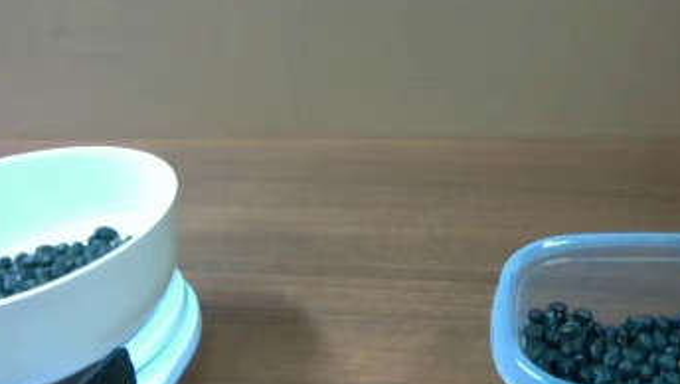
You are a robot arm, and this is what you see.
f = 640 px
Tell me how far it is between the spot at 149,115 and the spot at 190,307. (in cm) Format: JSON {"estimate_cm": 35}
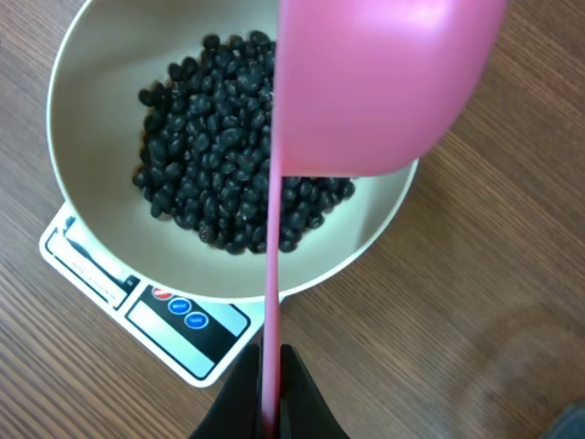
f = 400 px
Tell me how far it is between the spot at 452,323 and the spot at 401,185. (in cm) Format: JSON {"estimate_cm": 14}
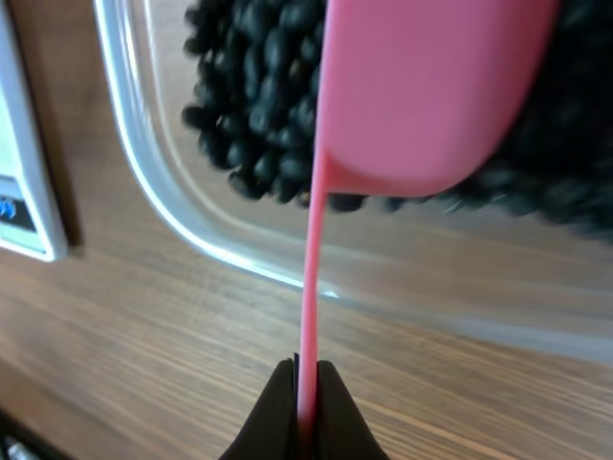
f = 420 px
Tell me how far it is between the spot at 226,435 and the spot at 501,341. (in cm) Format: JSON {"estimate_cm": 19}
